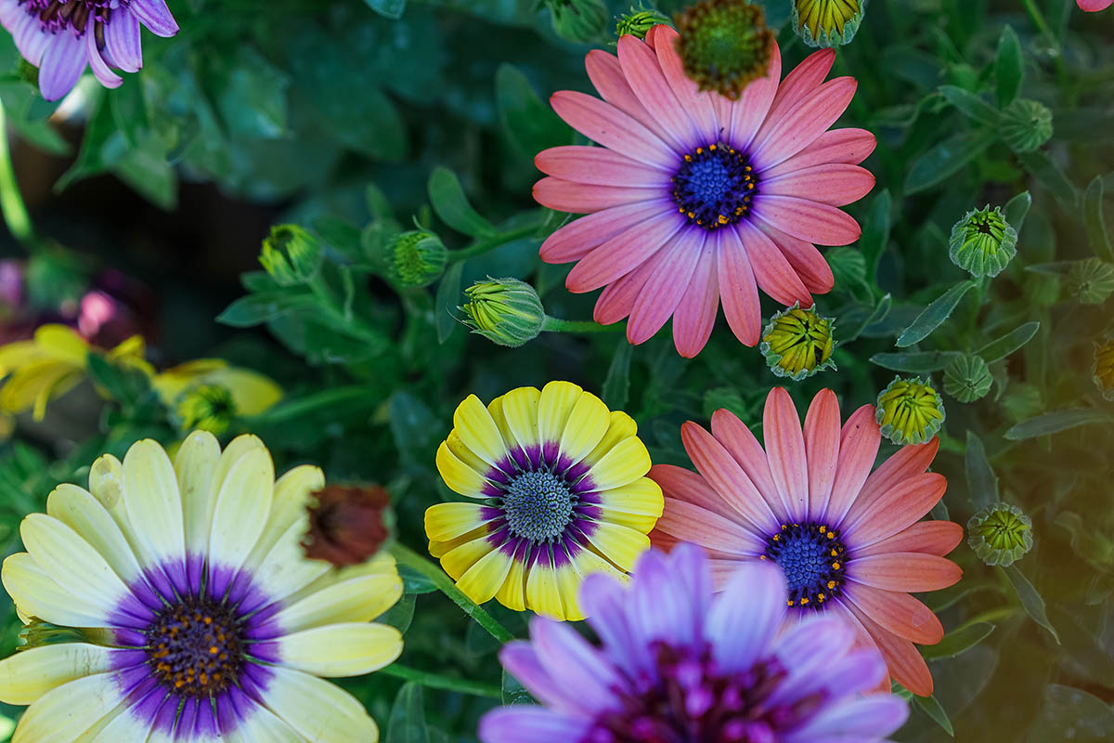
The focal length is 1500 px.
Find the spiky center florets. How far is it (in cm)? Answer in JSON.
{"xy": [196, 647], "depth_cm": 27.1}
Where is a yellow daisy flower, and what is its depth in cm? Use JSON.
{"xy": [541, 498], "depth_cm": 26.6}
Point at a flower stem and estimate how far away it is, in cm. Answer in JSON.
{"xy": [450, 591], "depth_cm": 25.8}
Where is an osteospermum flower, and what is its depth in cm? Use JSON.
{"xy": [701, 189], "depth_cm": 27.7}
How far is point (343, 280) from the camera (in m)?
0.325
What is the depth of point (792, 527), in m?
0.269
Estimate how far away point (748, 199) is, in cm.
27.3
